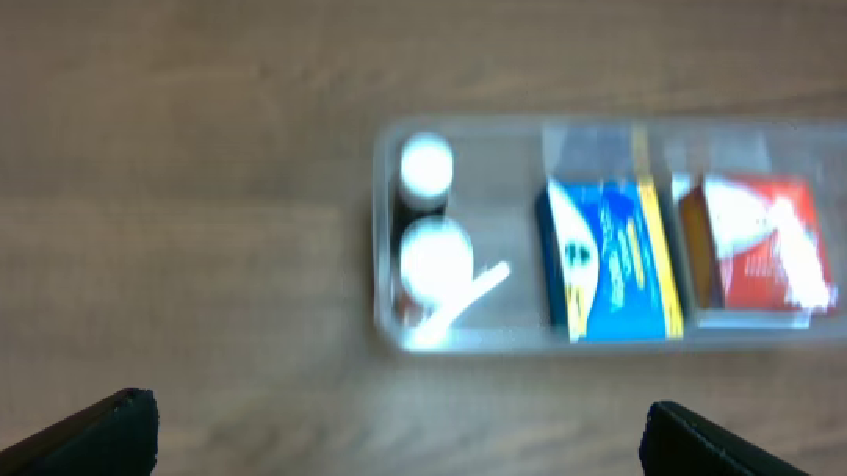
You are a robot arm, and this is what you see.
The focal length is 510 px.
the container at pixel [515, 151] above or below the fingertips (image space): above
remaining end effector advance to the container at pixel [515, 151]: 25 centimetres
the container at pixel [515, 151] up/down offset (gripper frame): down: 2 centimetres
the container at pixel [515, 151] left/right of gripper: right
